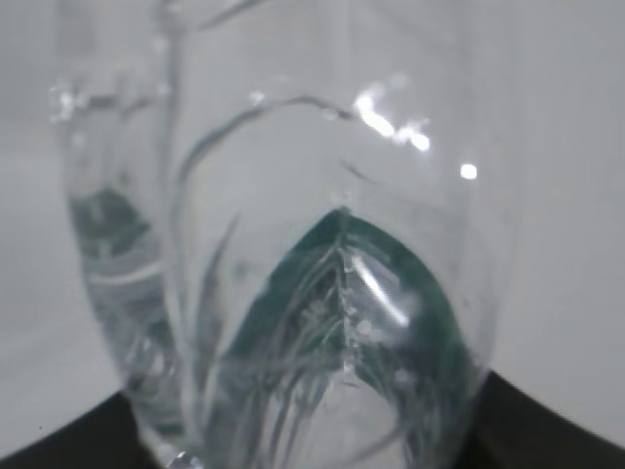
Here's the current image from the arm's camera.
Input: Tell me how far into the scene pixel [484, 399] sits, measured from the camera.
Output: 7.6 cm.
Input: Pixel [552, 174] or pixel [105, 373]: which one is nearer the camera?
Output: Pixel [105, 373].
Input: Pixel [550, 32] closer than 20 cm to the lens?
Output: Nope.
Input: What's the distance from my viewpoint to pixel [591, 309]?
Output: 36.1 cm.
Input: How far is pixel [532, 311] from where the picture was taken?
Output: 36.9 cm.
Input: In the actual world, pixel [550, 32] is how far from pixel [591, 309]?
Output: 20.6 cm.
Input: If I drew a straight line from pixel [475, 88] to pixel [532, 311], how long would it be?
Output: 17.3 cm.
